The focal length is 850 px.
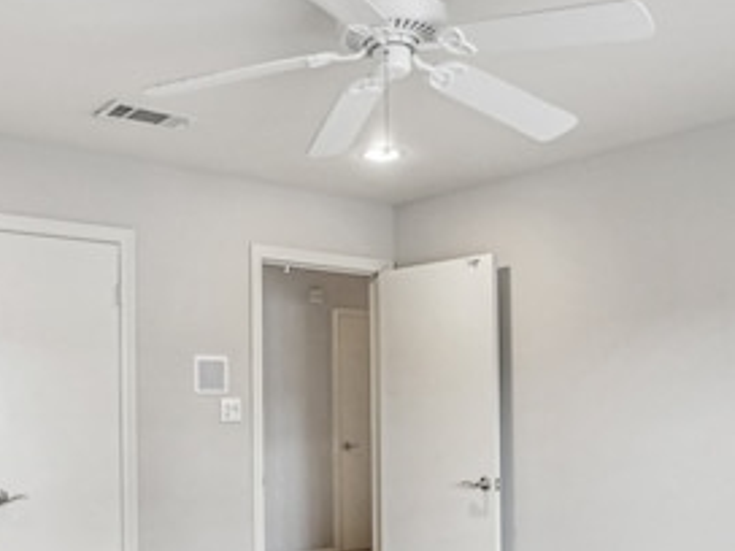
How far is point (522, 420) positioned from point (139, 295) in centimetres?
195

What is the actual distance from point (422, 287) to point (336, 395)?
9.73ft

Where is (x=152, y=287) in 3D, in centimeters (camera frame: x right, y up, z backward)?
(-102, -7, -399)

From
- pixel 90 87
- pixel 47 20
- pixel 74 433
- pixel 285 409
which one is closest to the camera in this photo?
pixel 47 20

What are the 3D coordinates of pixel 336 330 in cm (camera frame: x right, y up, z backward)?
(-28, -51, -740)

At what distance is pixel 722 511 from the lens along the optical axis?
3366mm

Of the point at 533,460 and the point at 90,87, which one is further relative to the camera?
the point at 533,460

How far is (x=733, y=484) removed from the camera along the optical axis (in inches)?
132

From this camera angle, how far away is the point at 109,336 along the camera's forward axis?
3819 millimetres

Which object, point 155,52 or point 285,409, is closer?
point 155,52

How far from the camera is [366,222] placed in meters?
4.87

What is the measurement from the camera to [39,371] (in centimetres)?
359

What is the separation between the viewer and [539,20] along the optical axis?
6.14ft

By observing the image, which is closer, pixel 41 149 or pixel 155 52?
pixel 155 52

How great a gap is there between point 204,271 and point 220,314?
0.23 m

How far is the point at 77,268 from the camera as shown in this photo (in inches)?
148

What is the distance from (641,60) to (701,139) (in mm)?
833

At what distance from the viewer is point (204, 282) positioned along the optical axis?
4167mm

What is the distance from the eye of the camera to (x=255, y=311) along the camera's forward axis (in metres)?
4.34

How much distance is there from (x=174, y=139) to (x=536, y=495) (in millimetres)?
2359

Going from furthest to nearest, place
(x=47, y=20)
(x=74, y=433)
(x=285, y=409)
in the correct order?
(x=285, y=409) → (x=74, y=433) → (x=47, y=20)

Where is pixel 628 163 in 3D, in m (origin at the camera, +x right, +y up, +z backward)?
(1.14, 0.47, -3.89)

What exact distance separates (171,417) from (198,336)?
420mm
